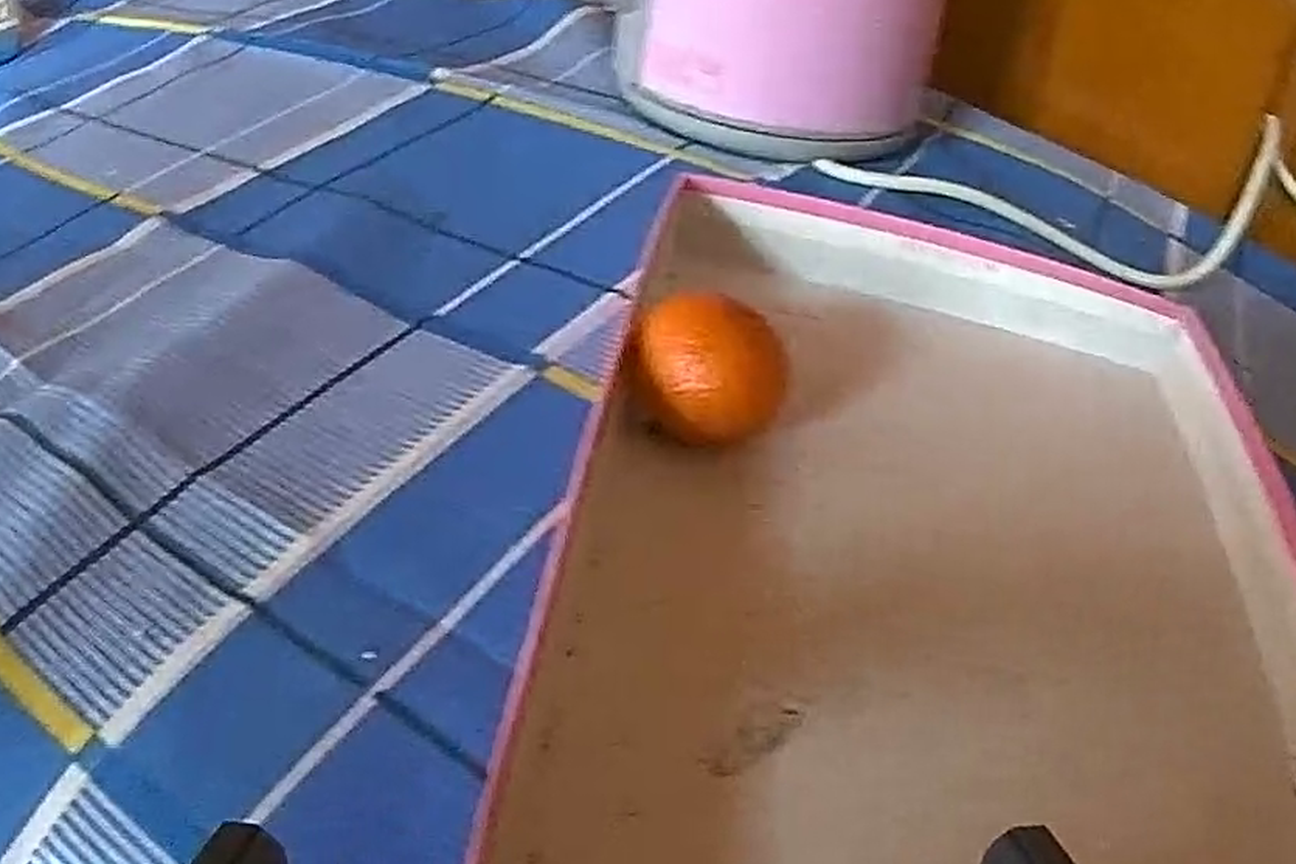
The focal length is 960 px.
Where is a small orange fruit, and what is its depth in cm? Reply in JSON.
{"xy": [711, 362], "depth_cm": 22.0}
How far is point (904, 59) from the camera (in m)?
0.360
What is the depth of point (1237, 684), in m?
0.209
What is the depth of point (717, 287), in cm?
29.3
